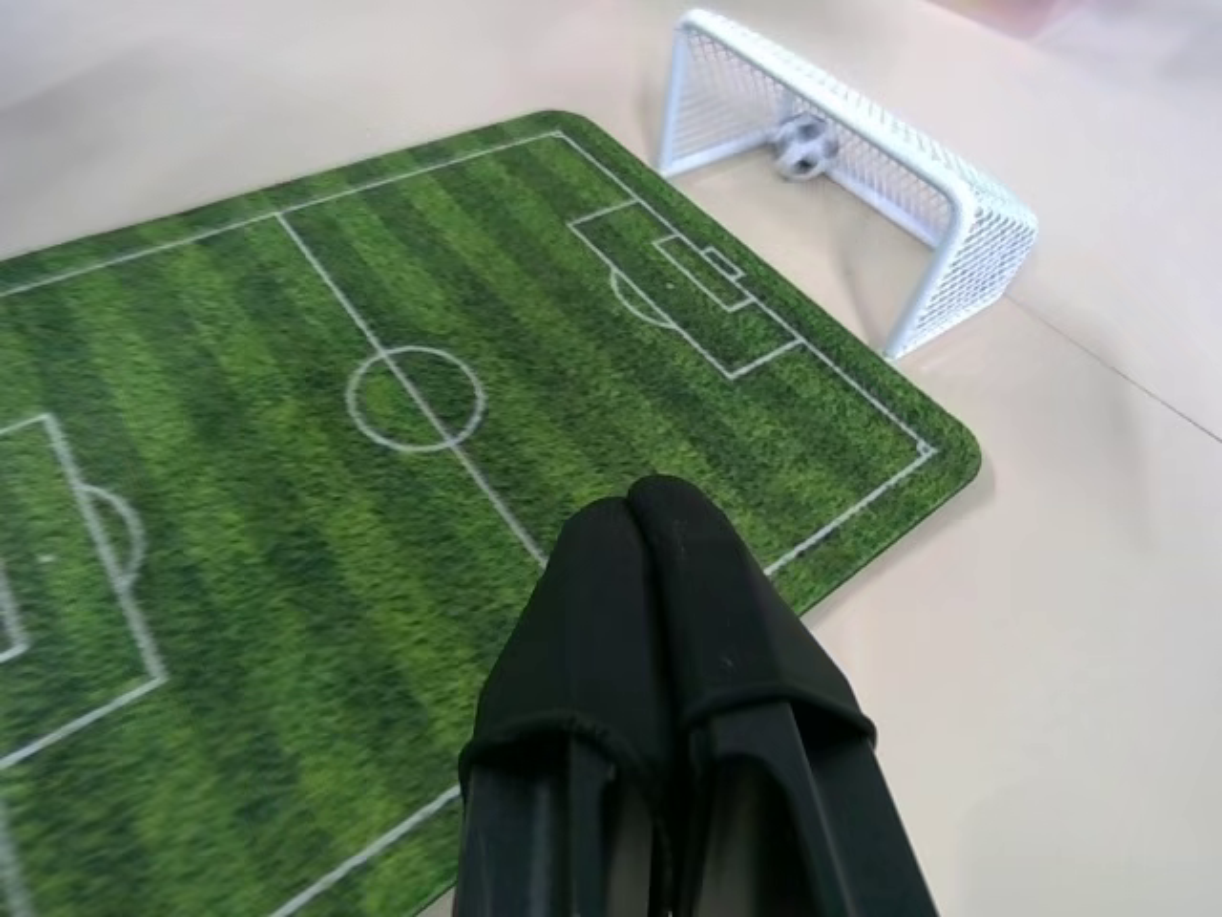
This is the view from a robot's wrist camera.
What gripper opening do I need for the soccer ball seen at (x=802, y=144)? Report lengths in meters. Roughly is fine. Just about 0.02 meters.
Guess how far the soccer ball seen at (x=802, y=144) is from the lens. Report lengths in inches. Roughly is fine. I'd estimate 11 inches.
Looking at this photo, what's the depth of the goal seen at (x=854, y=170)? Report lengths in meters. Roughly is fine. The goal seen at (x=854, y=170) sits about 0.29 meters away.
